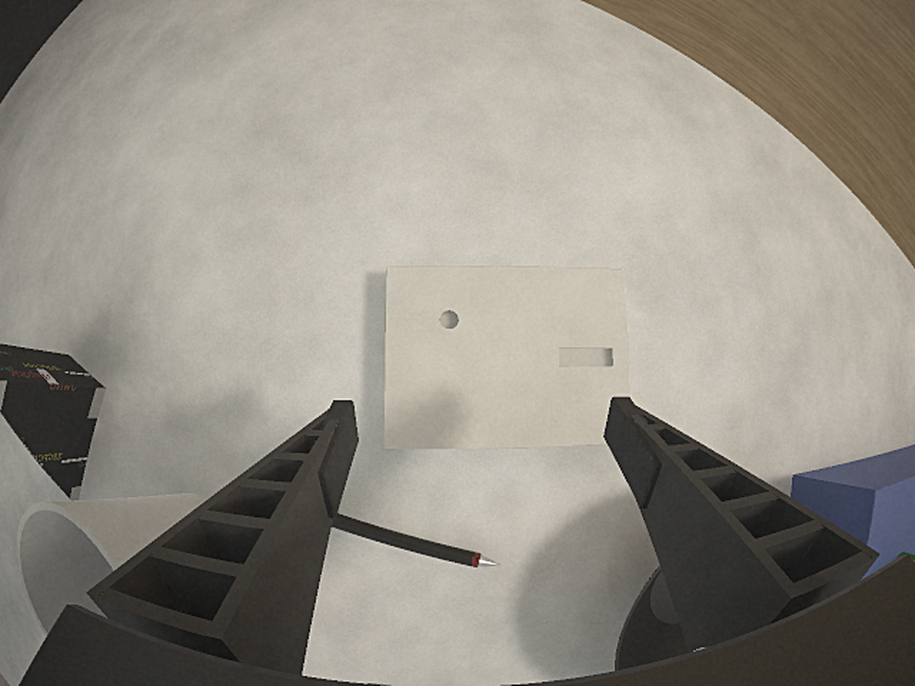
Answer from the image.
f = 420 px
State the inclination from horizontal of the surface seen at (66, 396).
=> ~90°
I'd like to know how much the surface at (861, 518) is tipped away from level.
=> ~90°
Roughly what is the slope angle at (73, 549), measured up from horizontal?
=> ~82°
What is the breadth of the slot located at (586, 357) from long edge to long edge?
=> ~0.8 centimetres
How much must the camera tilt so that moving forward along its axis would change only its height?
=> ~7°
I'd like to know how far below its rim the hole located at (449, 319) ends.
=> ~0.5 centimetres
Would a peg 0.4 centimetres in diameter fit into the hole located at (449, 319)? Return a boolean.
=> true
